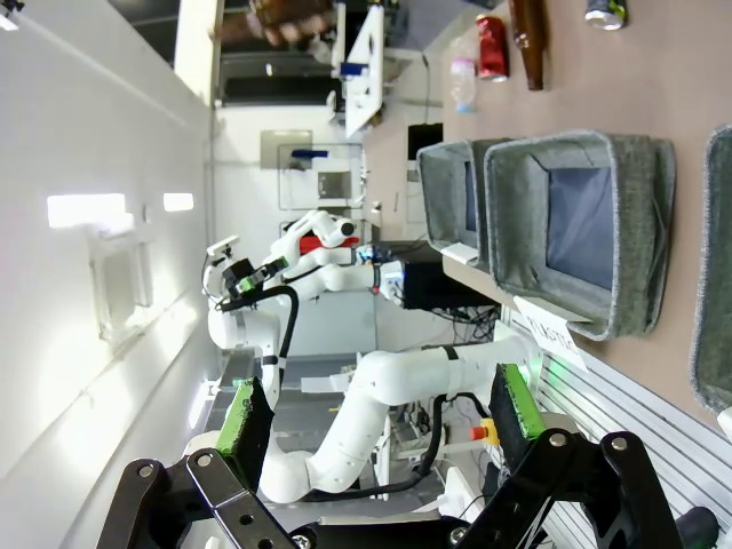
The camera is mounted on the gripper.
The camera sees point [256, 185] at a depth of 5.31 metres.
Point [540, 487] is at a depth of 0.08 metres.
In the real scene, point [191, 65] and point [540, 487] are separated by 5.50 metres, point to point.
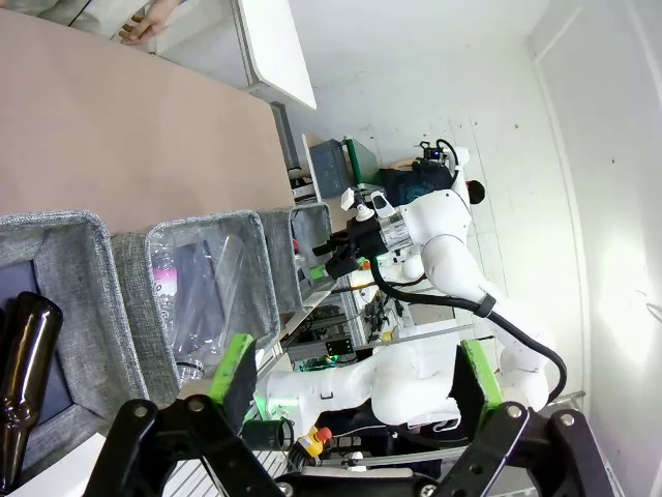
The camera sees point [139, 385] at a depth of 0.36 metres.
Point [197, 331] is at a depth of 0.63 metres.
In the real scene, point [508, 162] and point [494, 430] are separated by 3.70 metres, point to point.
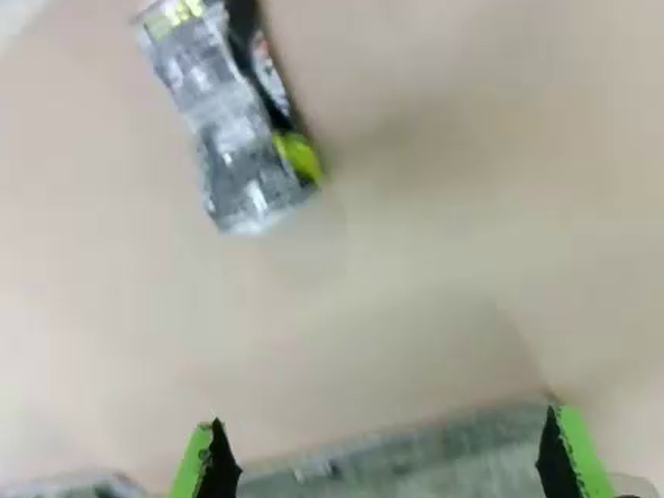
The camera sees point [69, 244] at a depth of 0.30 metres.
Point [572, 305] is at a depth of 0.25 metres.
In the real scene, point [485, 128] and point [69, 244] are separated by 0.23 metres, point to point.
